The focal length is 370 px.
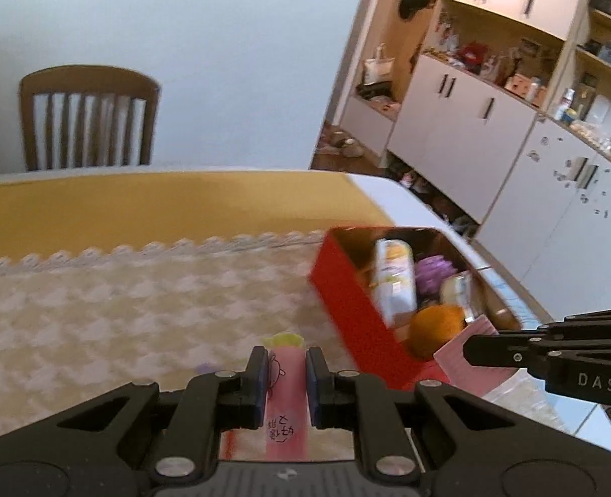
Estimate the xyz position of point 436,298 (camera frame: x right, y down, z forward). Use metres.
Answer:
(0.151, 0.056, 0.413)

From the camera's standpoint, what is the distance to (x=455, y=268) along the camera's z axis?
0.45 metres

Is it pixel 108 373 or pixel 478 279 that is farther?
pixel 478 279

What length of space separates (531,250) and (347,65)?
2080 mm

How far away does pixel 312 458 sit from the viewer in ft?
0.84

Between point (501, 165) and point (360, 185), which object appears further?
point (501, 165)

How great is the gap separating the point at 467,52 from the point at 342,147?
4.076 feet

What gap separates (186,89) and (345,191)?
767 millimetres

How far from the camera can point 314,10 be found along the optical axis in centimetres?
110.1

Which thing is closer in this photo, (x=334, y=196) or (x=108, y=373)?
(x=108, y=373)

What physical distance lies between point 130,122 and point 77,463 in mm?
1072

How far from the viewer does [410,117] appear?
250.9 centimetres

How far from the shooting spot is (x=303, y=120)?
138.3 cm

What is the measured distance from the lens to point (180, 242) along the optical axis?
0.41 metres

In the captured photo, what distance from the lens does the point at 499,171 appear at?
1.98 metres

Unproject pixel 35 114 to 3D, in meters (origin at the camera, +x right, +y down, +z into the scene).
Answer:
(-0.797, -0.413, 0.858)

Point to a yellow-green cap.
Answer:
[287,340]

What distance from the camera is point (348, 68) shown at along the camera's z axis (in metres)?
2.91
